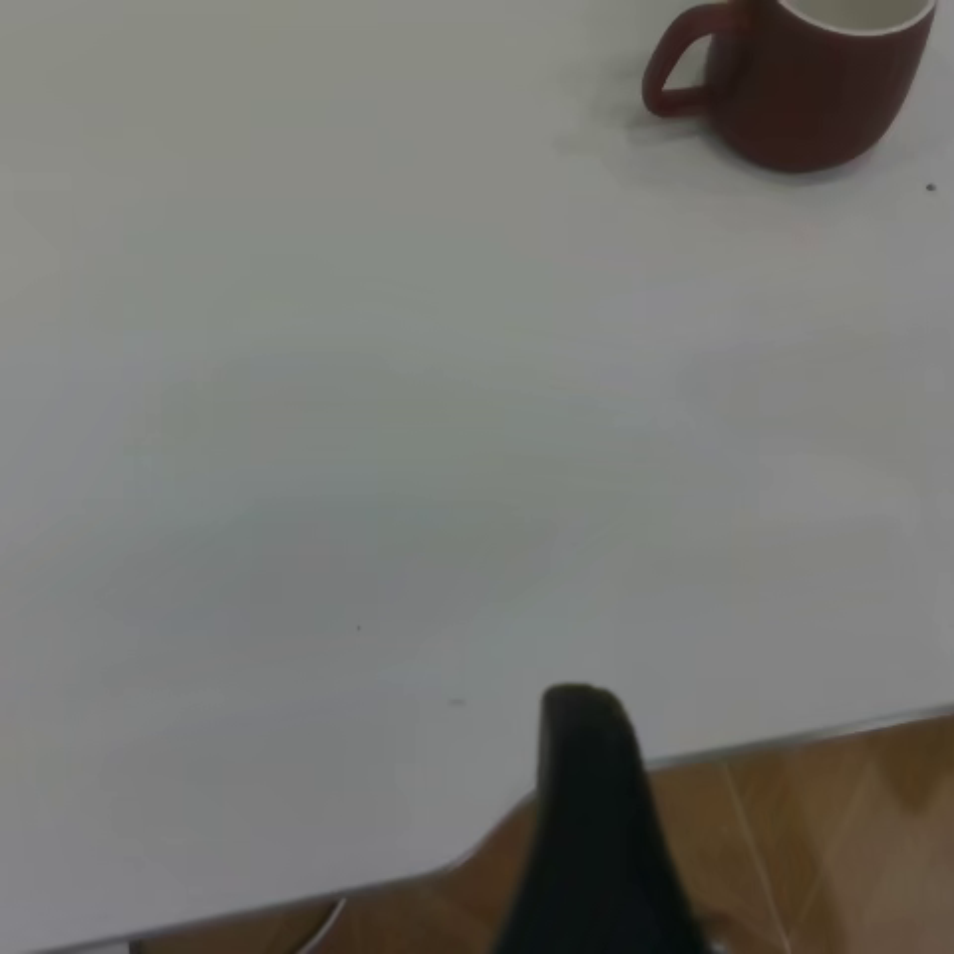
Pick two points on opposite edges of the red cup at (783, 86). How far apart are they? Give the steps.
Physical size ≈ 11.7 cm
Endpoints: (642, 86), (909, 86)
Size in the image = 909 - 642 = 267 px
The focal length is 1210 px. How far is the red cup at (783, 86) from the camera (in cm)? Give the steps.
Depth = focal length * physical size / size in the image = 1210 * 11.7 / 267 = 53.0 cm
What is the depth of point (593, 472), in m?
0.524
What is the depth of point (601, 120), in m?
0.606
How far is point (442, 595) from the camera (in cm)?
50.1
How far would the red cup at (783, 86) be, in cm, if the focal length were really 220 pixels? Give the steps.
Depth = focal length * physical size / size in the image = 220 * 11.7 / 267 = 9.6 cm
